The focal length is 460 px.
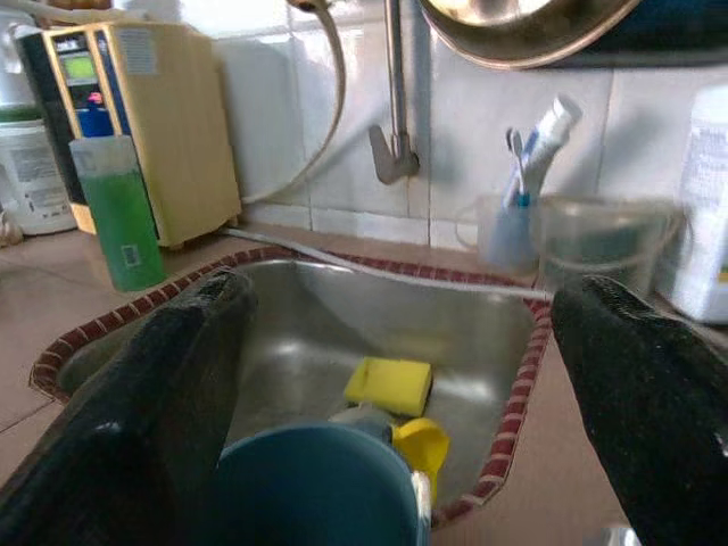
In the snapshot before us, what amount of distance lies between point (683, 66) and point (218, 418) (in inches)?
19.75

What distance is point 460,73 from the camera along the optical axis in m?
0.51

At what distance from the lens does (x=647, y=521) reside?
0.07 m

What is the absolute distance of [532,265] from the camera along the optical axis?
484mm

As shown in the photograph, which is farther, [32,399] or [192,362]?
[32,399]

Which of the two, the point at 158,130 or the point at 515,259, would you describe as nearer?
the point at 515,259

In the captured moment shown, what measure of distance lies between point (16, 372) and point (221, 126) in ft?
1.31

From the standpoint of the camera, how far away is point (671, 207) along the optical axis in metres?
0.41

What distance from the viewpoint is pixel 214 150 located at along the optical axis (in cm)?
64.6

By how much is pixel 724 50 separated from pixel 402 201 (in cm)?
34.5

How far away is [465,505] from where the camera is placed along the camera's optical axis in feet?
0.82

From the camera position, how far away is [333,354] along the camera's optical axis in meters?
0.62

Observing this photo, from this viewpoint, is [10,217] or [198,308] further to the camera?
[10,217]

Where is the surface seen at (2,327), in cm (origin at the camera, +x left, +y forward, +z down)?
(37.8, 47.8, 6.2)

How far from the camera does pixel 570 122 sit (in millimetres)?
401

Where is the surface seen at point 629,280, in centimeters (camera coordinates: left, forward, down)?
(-23.4, 40.2, 1.1)

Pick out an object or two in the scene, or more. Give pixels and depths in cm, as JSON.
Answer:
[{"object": "yellow sponge", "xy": [389, 385], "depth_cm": 54.6}]

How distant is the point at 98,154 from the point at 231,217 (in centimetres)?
23.7
